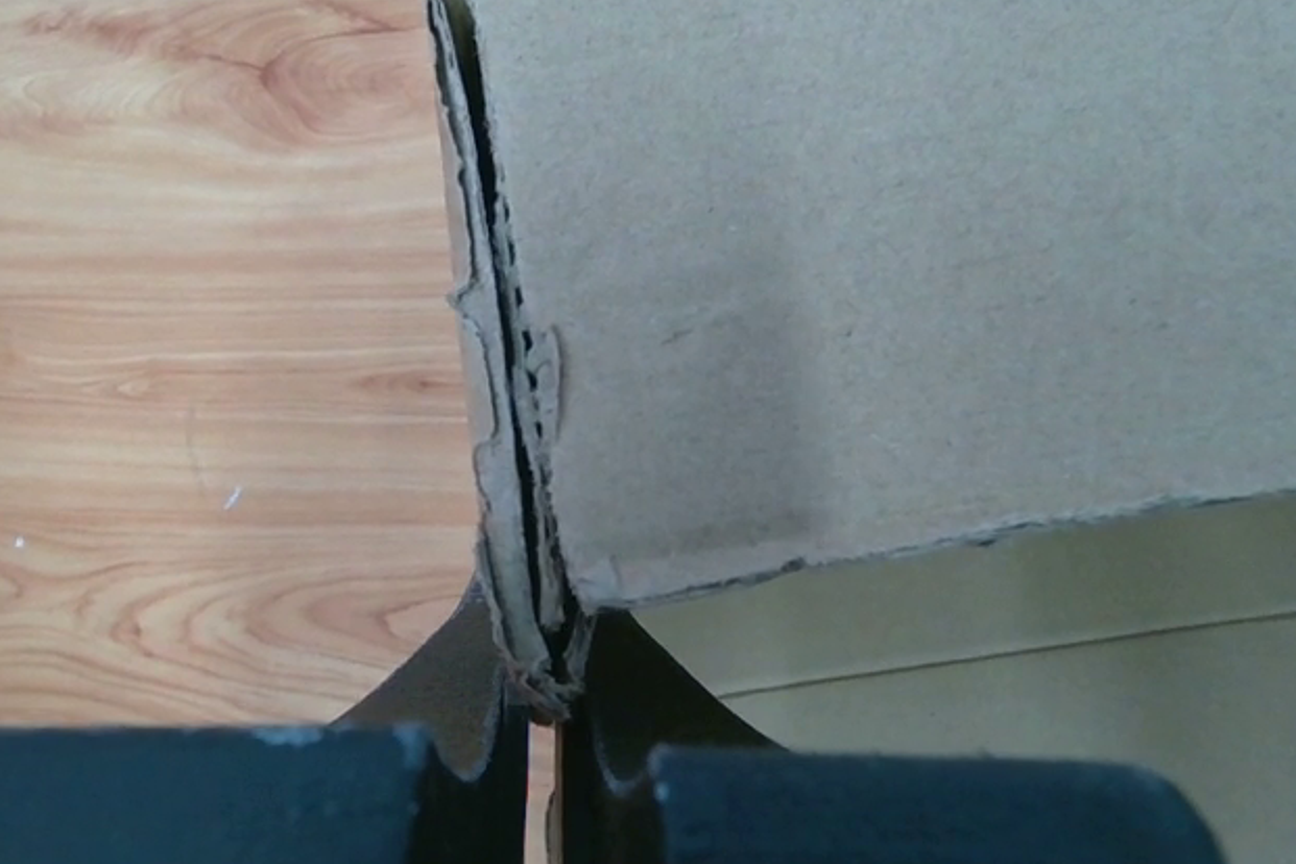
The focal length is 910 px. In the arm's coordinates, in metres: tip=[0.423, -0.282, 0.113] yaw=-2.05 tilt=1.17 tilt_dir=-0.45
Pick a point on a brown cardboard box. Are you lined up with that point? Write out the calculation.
Brown cardboard box: pixel (940, 220)
Going straight down, the gripper lands at: (546, 558)
Offset right in the picture ≈ 0.036 m
Offset up in the picture ≈ 0.012 m
Picture right, in the arm's axes = (cos(yaw), sin(yaw)) = (cos(-2.05), sin(-2.05)) = (-0.461, -0.887)
Picture up, in the arm's axes = (-sin(yaw), cos(yaw)) = (0.887, -0.461)
Move = offset right × picture right + offset up × picture up = 0.036 × (-0.461, -0.887) + 0.012 × (0.887, -0.461) = (-0.006, -0.037) m
Goal = tip + move = (0.423, -0.282) + (-0.006, -0.037) = (0.417, -0.319) m
Distance to move = √((-0.006)² + (-0.037)²) = 0.037 m
Lined up (within 0.02 m)? 0.037 ≥ 0.02, so no
